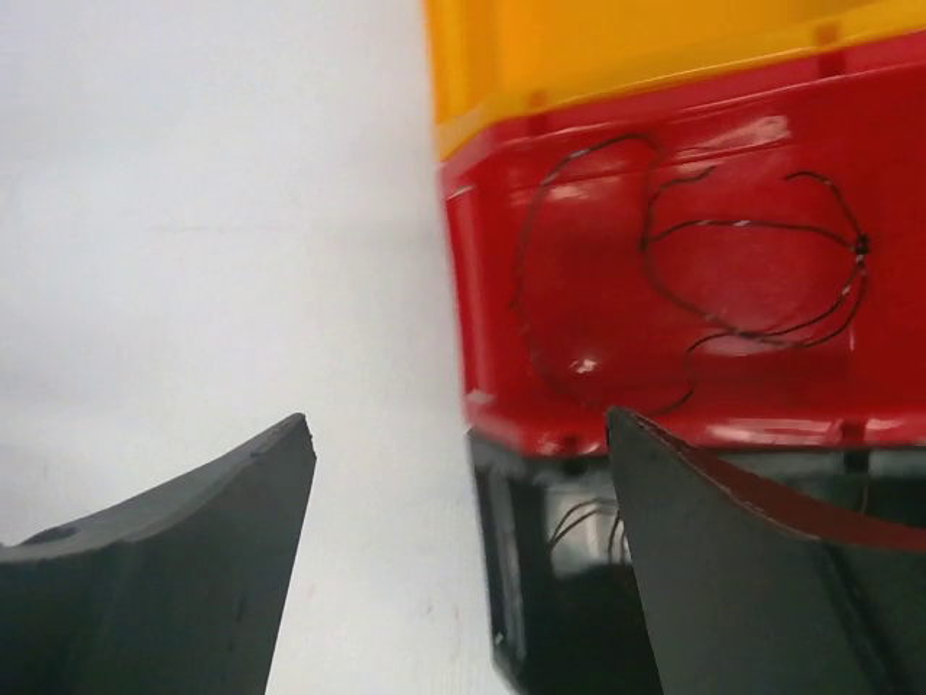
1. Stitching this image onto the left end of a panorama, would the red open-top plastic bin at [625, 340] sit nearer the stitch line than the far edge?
yes
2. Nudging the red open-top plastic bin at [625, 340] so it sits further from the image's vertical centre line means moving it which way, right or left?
right
